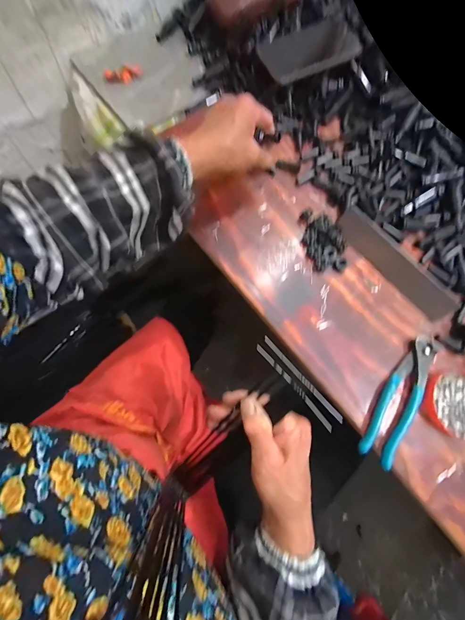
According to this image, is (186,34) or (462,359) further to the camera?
(186,34)

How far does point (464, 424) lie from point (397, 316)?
5.73 inches

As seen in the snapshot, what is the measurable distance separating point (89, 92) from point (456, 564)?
1677 millimetres

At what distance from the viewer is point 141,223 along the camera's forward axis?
0.299 meters

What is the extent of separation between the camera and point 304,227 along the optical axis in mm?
393

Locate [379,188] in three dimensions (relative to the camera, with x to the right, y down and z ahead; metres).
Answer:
(0.223, -0.183, 0.413)

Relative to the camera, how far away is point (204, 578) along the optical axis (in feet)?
0.737

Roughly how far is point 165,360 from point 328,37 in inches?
24.26

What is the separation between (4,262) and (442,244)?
50.7 cm

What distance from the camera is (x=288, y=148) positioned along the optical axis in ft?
1.424

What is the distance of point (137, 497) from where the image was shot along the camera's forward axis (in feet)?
0.761

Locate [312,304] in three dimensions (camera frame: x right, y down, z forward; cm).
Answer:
(10.6, -0.8, 36.1)

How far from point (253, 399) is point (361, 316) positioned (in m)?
0.192

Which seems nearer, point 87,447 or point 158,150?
point 87,447

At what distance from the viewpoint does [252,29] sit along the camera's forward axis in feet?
1.447

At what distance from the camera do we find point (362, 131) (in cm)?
44.0

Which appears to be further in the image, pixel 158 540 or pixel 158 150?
pixel 158 150

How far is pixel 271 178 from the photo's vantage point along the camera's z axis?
0.413 meters

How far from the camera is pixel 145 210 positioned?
280mm

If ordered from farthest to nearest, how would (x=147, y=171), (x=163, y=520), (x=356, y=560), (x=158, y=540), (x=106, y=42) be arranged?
(x=356, y=560) → (x=106, y=42) → (x=147, y=171) → (x=163, y=520) → (x=158, y=540)

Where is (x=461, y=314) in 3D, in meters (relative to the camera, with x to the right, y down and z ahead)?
(0.310, 0.005, 0.368)

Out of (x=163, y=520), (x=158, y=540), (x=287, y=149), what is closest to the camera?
(x=158, y=540)

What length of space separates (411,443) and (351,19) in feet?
2.194
